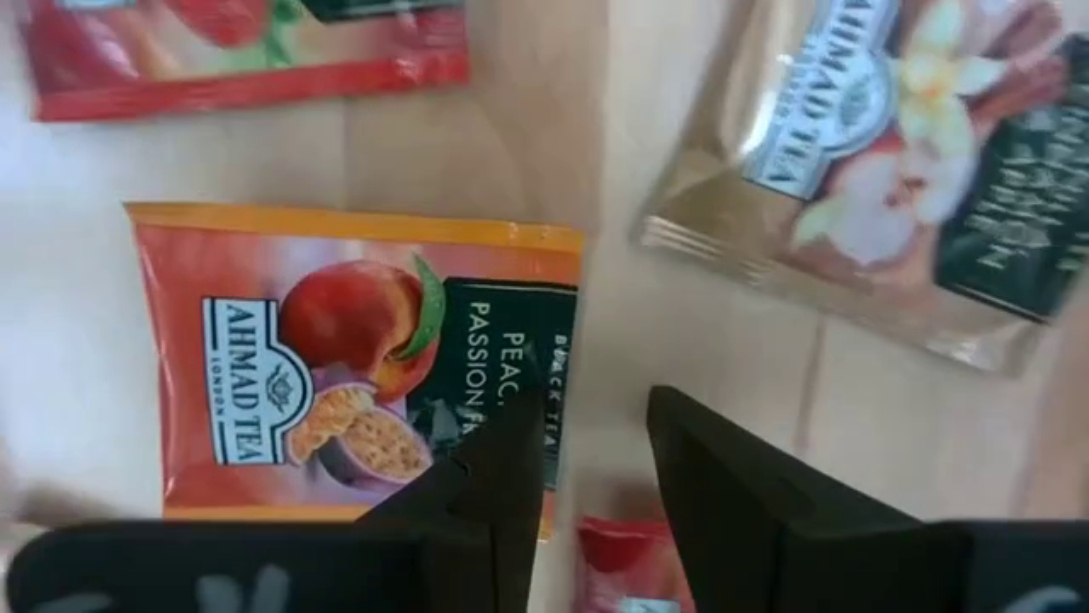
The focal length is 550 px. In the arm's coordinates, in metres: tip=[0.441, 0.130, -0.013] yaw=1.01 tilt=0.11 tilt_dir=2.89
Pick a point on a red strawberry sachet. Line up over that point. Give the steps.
Red strawberry sachet: pixel (133, 58)
Going straight down, the gripper lands at: (599, 403)
Offset right in the picture ≈ -0.073 m
Offset up in the picture ≈ 0.062 m
Picture right, in the arm's axes = (cos(yaw), sin(yaw)) = (cos(1.01), sin(1.01)) = (0.532, 0.847)
Picture up, in the arm's axes = (-sin(yaw), cos(yaw)) = (-0.847, 0.532)
Move = offset right × picture right + offset up × picture up = -0.073 × (0.532, 0.847) + 0.062 × (-0.847, 0.532) = (-0.091, -0.029) m
New position = tip + move = (0.441, 0.130) + (-0.091, -0.029) = (0.350, 0.101) m
Distance to move = √((-0.091)² + (-0.029)²) = 0.096 m
Lined up already (within 0.02 m)? 0.096 ≥ 0.02, so no
